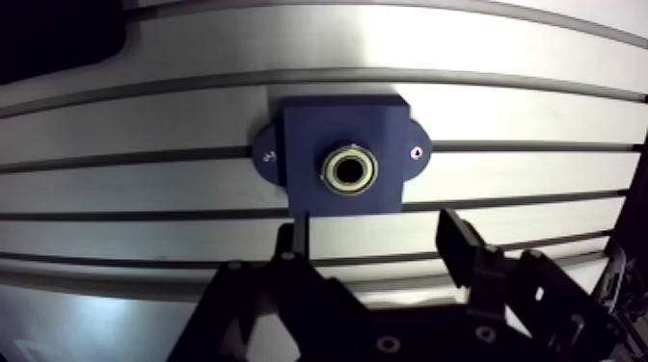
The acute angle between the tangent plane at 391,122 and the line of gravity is 89 deg.
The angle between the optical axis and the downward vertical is 29 deg.
